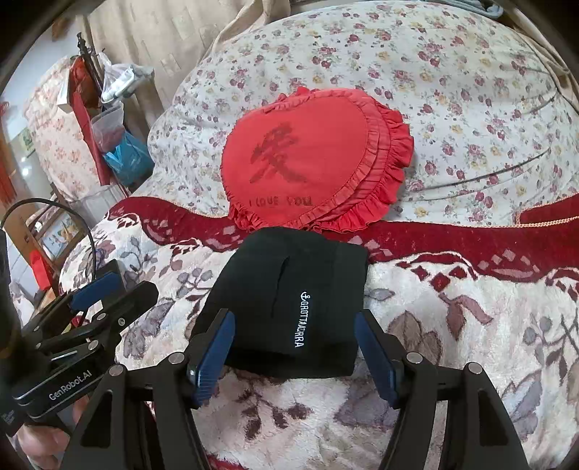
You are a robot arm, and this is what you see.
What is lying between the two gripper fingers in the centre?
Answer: It is a folded piece of black clothing with white lettering on it.
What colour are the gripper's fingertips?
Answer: The gripper's fingertips are blue.
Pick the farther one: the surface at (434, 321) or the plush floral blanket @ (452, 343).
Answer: The surface at (434, 321)
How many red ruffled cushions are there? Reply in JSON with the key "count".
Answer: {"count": 1}
